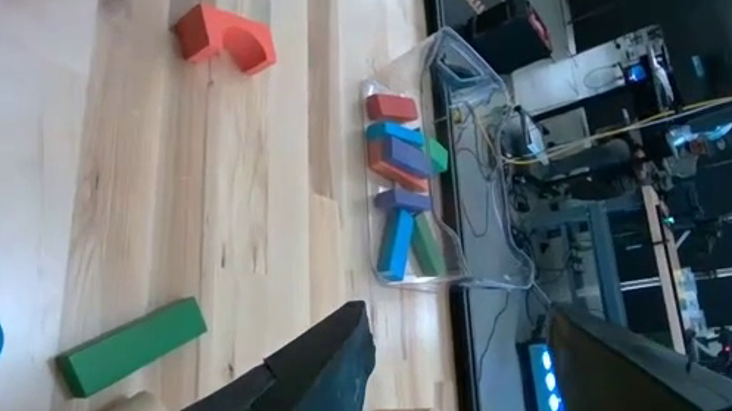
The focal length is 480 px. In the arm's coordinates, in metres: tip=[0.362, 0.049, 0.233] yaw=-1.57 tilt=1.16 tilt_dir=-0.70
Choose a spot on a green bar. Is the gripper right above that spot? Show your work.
Green bar: at (131, 346)
Where the gripper would land: (44, 389)
Offset right in the image ≈ 0.029 m
Offset up in the image ≈ 0.024 m
Image right, in the arm's axes = (cos(yaw), sin(yaw)) = (cos(-1.57), sin(-1.57)) = (0.001, -1.000)
Image up, in the arm's axes = (-sin(yaw), cos(yaw)) = (1.000, 0.001)
Move = offset right * image right + offset up * image up = 0.029 * (0.001, -1.000) + 0.024 * (1.000, 0.001) = (0.024, -0.029) m
Goal = tip + move = (0.362, 0.049) + (0.024, -0.029) = (0.386, 0.020) m
Length of the move = sqrt(0.024^2 + (-0.029)^2) = 0.038 m
Lined up (within 0.02 m)? 0.038 >= 0.02, so no
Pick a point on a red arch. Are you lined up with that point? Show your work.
Red arch: at (224, 37)
Where the gripper would land: (44, 389)
Offset right in the image ≈ 0.034 m
Offset up in the image ≈ 0.247 m
Image right, in the arm's axes = (cos(yaw), sin(yaw)) = (cos(-1.57), sin(-1.57)) = (0.001, -1.000)
Image up, in the arm's axes = (-sin(yaw), cos(yaw)) = (1.000, 0.001)
Move = offset right * image right + offset up * image up = 0.034 * (0.001, -1.000) + 0.247 * (1.000, 0.001) = (0.247, -0.034) m
Goal = tip + move = (0.362, 0.049) + (0.247, -0.034) = (0.609, 0.015) m
Length of the move = sqrt(0.247^2 + (-0.034)^2) = 0.249 m
Lined up (within 0.02 m)? 0.249 >= 0.02, so no
